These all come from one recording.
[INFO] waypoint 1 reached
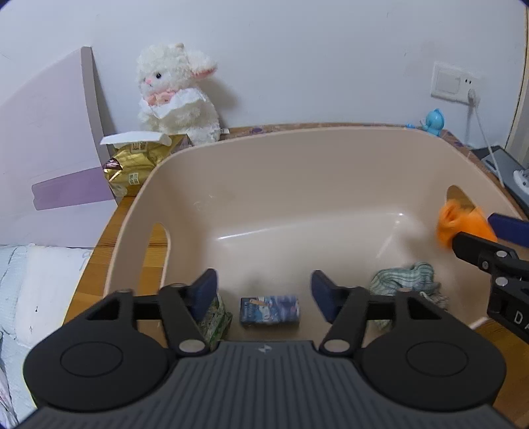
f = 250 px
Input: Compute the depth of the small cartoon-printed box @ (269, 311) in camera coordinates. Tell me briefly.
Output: 19.0cm or so.
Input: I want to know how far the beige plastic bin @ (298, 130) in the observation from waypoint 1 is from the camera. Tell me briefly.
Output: Approximately 22.6cm.
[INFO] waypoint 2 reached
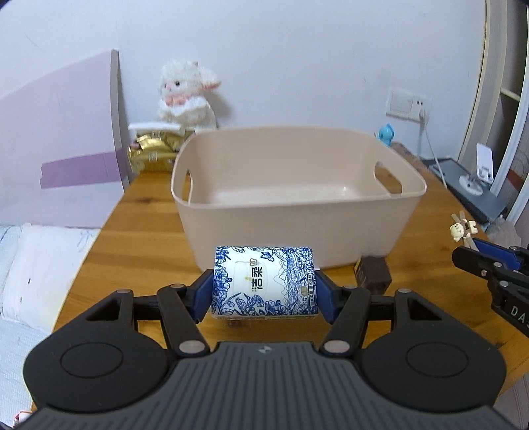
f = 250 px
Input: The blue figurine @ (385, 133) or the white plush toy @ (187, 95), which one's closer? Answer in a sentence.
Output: It's the white plush toy.
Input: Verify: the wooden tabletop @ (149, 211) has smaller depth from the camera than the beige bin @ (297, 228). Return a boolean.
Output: false
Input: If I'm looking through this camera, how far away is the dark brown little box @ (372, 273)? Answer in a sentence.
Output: It's about 26.1cm away.
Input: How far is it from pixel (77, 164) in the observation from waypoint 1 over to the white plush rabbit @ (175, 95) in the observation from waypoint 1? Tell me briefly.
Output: 33.2cm
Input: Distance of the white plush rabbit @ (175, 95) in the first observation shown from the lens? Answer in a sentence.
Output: It's about 36.6cm away.
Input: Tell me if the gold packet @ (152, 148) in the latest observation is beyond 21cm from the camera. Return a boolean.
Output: true
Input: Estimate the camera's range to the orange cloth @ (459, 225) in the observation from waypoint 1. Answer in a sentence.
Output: The orange cloth @ (459, 225) in the observation from waypoint 1 sits about 12.7cm away.
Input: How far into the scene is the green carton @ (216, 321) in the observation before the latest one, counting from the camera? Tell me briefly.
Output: Roughly 18.0cm from the viewpoint.
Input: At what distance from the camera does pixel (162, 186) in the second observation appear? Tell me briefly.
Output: 45.0cm, roughly.
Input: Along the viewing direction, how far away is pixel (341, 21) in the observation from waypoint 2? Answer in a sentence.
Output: I'd estimate 48.0cm.
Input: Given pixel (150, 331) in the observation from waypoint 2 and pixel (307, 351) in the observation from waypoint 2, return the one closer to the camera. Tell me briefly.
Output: Pixel (307, 351) in the observation from waypoint 2, I think.
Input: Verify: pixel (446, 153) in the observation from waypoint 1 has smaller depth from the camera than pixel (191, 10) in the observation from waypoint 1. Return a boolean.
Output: true
